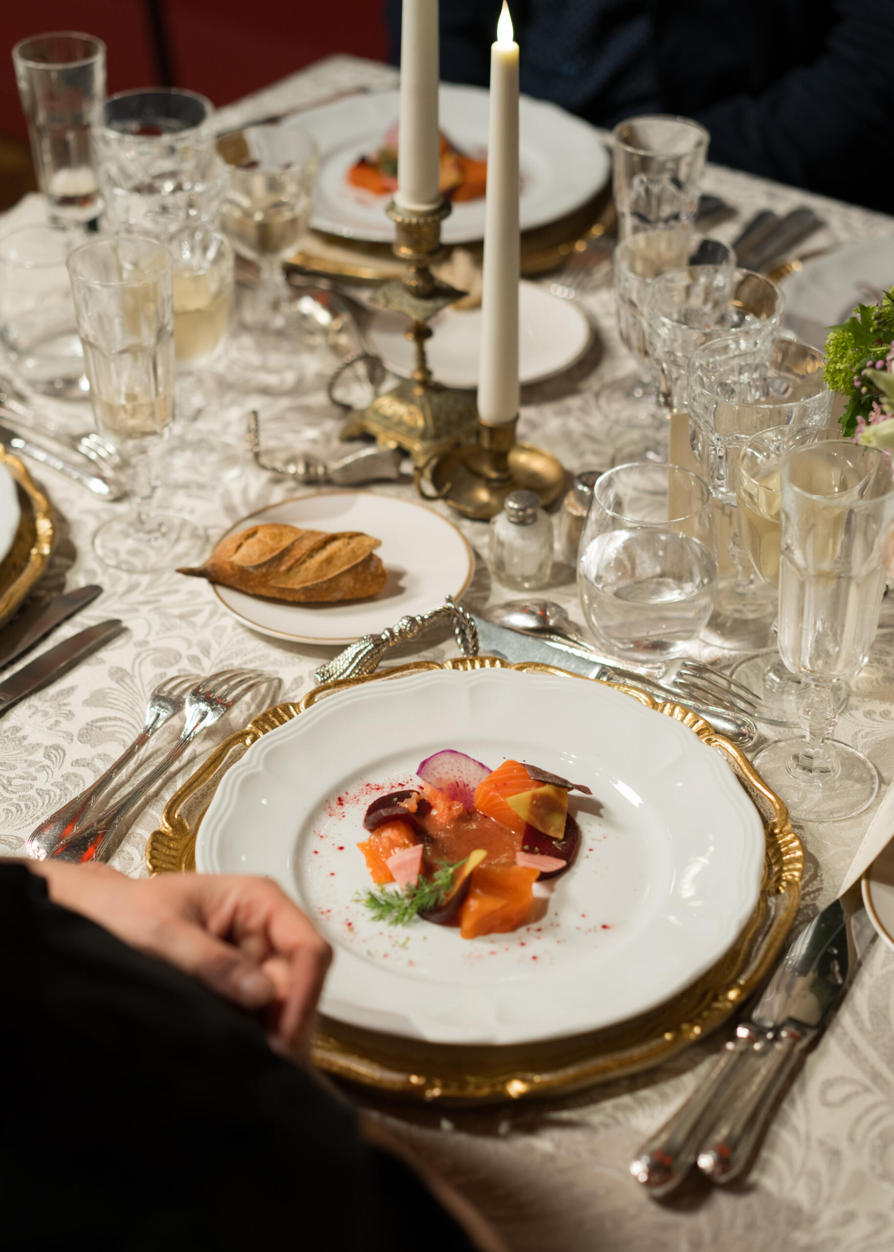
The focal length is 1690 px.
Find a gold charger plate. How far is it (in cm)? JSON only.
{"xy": [542, 1057], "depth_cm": 73.7}
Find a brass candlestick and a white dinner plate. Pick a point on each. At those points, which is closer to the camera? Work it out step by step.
Brass candlestick: at (419, 393), depth: about 118.8 cm
White dinner plate: at (591, 914), depth: about 79.2 cm
Compare the depths: 79.2 < 118.8
Closer to the camera: white dinner plate
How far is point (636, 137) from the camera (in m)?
1.32
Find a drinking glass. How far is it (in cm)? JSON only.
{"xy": [130, 386], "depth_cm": 106.1}
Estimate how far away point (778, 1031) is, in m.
0.75
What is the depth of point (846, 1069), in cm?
75.3
